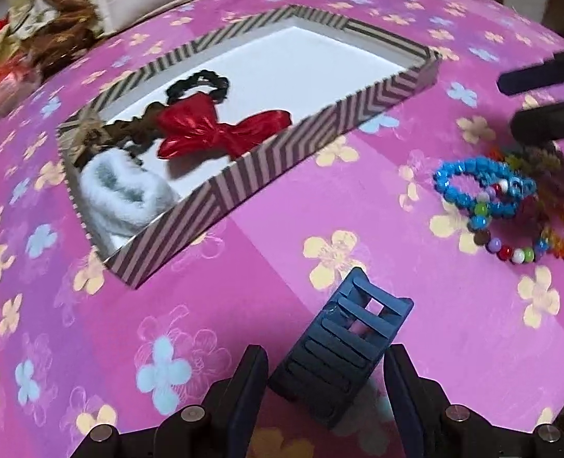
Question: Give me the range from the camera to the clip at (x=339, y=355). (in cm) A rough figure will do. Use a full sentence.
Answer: In this image, the depth of the clip at (x=339, y=355) is roughly 11cm.

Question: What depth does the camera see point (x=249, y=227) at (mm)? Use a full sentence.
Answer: Looking through the camera, point (x=249, y=227) is about 205mm away.

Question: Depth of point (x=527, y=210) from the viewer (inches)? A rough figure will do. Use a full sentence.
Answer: The estimated depth of point (x=527, y=210) from the camera is 7in.

